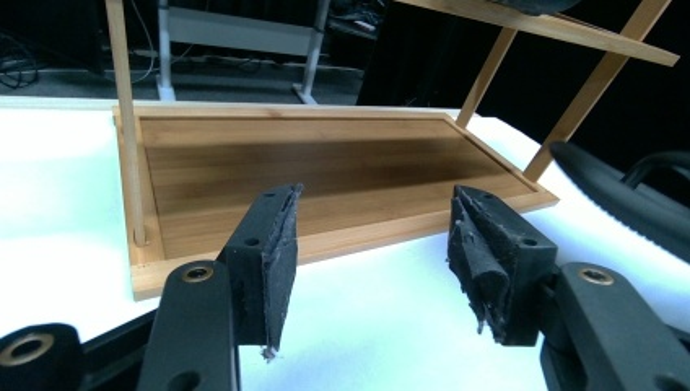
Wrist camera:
Q1. Can you estimate how far the point at (227,274) is from the bottom shelf @ (326,175)? No need to be exact.
A1. approximately 0.29 m

Q2. Say which is more distant from the camera: the bottom shelf @ (326,175) or the point at (311,264).
A2. the bottom shelf @ (326,175)

Q3. What's the distance from my viewpoint to the point at (227,274)? No need to be exact.
A3. approximately 0.07 m

